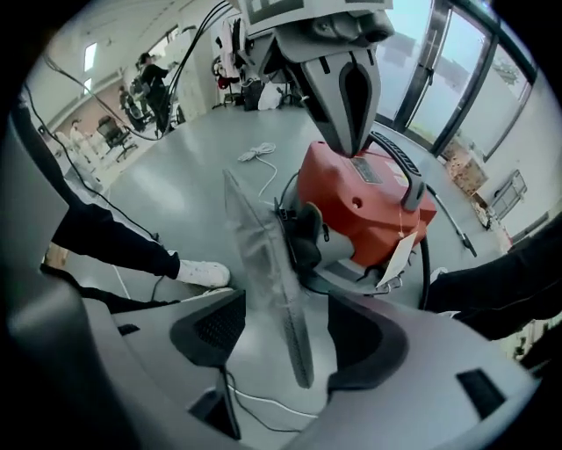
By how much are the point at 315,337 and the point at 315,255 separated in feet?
1.390

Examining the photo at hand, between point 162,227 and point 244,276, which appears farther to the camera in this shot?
point 162,227

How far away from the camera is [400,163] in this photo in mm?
121

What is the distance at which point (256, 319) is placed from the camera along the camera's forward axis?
40.9 cm

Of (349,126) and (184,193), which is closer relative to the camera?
(349,126)

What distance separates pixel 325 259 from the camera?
15.5 cm

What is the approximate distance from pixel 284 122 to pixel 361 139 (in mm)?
1482

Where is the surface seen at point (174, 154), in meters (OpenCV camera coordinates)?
(-1.014, -0.668, 0.928)

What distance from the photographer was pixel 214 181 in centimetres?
73.0

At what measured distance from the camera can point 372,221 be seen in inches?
4.75

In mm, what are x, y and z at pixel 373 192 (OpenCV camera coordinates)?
(100, -39, 133)

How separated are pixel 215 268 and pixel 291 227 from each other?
43.0 centimetres

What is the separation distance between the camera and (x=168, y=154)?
3.088 ft

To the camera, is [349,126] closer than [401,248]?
Yes

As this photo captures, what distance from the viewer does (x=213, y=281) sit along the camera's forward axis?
1.416 feet

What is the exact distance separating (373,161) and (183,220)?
2.577ft

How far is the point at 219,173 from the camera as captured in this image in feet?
2.507
